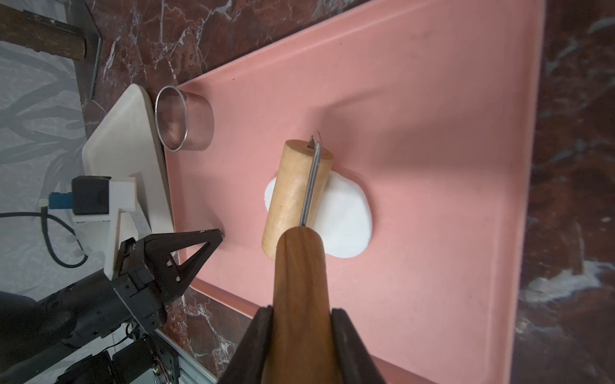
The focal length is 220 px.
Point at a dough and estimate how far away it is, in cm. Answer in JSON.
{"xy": [342, 223], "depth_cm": 18.4}
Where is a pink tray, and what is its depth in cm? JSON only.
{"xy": [411, 82], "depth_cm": 14.9}
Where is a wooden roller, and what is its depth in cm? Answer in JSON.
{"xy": [298, 155], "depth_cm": 15.0}
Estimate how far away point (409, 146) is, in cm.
15.5
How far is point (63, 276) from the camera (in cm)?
57.8
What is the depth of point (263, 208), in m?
0.24
